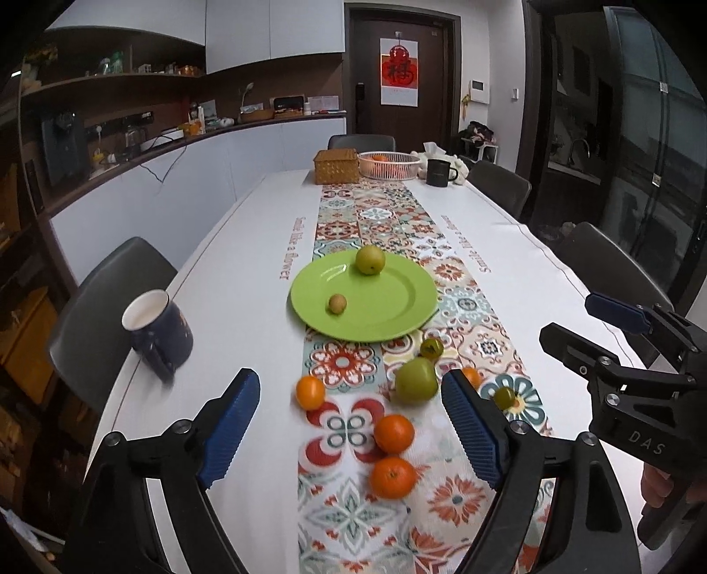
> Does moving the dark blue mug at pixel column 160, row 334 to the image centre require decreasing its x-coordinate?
no
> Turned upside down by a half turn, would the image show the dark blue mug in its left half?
no
